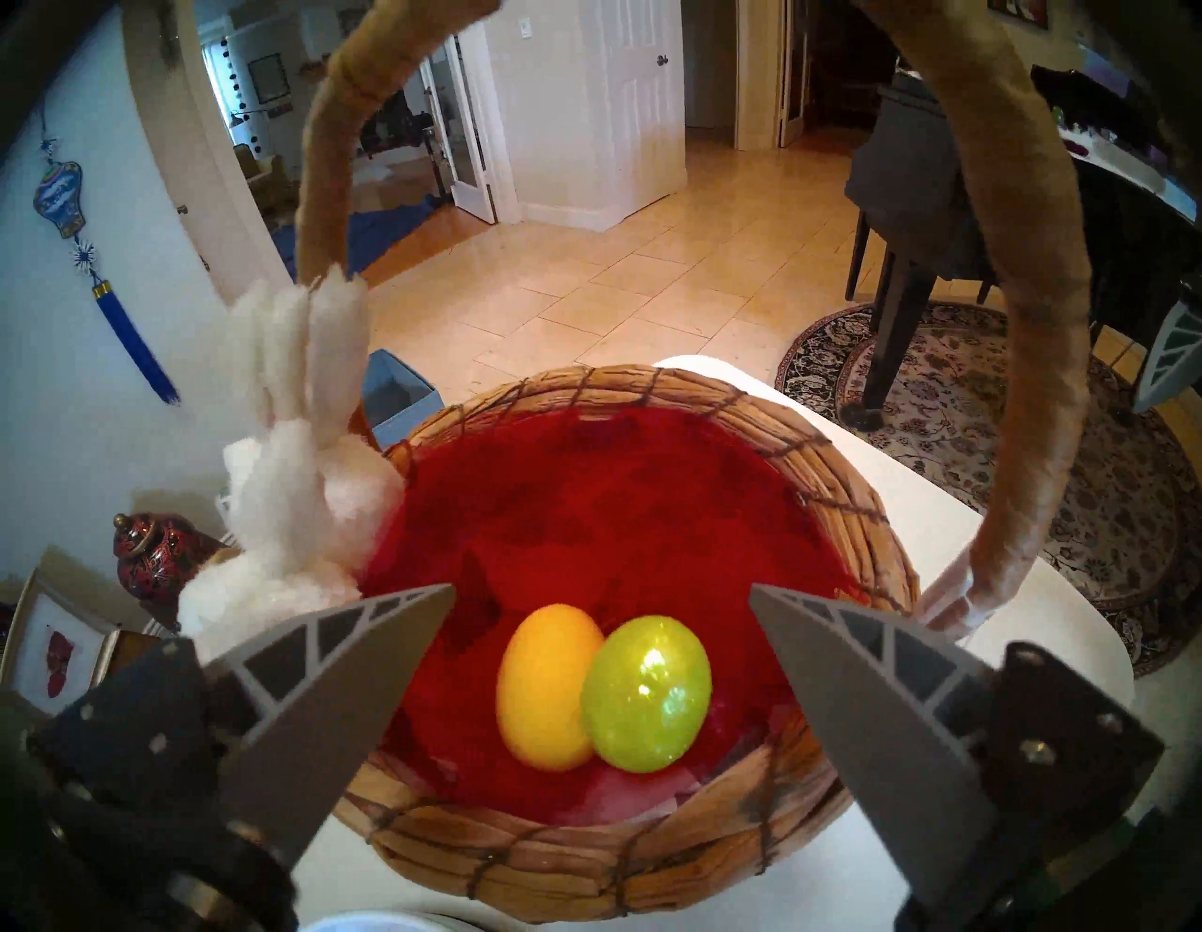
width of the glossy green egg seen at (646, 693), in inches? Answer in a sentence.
The glossy green egg seen at (646, 693) is approximately 1.3 inches in width.
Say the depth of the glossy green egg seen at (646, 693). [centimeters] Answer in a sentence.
The glossy green egg seen at (646, 693) appears at a camera distance of 11.1 centimeters.
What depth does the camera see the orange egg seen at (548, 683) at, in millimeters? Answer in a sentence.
In camera coordinates, the orange egg seen at (548, 683) has a depth of 136 millimeters.
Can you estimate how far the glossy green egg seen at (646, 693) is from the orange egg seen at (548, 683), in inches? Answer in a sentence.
Taking depth into account, the orange egg seen at (548, 683) and the glossy green egg seen at (646, 693) are 1.5 inches apart.
